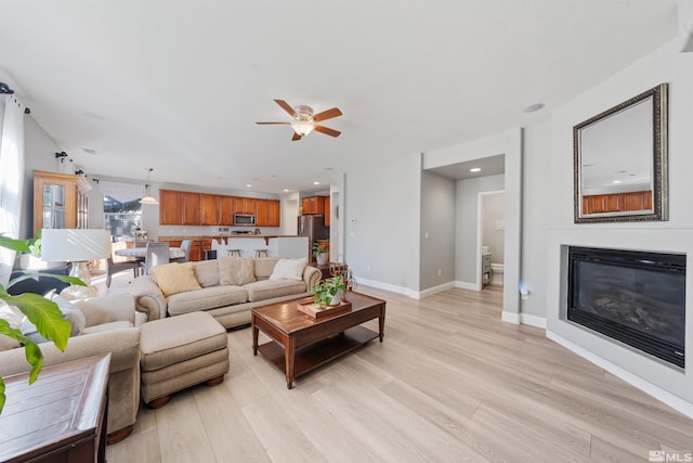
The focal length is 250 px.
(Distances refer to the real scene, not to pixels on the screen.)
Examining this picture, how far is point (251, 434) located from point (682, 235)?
325 centimetres

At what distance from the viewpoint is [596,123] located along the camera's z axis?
2.50 metres

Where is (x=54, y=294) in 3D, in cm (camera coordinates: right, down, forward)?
(-246, 53, 215)

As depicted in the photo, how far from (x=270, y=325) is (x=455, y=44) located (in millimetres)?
2715

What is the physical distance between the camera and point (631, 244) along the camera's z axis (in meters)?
2.16

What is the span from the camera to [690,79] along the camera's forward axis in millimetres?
1824

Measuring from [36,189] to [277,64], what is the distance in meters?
3.56

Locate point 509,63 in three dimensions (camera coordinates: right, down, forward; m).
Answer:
(1.36, -1.40, 2.12)

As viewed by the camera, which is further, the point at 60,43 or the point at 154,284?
the point at 154,284

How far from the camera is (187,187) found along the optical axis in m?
7.96

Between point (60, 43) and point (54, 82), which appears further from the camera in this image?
point (54, 82)

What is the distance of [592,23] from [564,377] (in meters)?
2.72

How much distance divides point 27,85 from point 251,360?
345 centimetres

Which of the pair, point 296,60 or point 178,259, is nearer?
point 296,60

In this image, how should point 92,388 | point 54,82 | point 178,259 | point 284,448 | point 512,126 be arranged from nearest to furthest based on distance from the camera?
point 92,388 → point 284,448 → point 54,82 → point 512,126 → point 178,259

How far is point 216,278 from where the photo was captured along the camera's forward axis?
3480 mm

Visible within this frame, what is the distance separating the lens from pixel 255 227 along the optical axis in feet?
30.6

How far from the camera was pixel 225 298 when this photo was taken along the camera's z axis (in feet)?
10.0

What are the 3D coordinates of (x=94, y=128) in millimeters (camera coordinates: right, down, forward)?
(-3515, -1436, 3559)

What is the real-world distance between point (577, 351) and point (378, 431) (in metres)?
2.39

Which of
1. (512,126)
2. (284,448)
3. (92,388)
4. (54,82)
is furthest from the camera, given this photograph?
(512,126)

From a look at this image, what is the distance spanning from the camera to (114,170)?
6141 mm

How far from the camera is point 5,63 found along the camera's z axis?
2164 millimetres
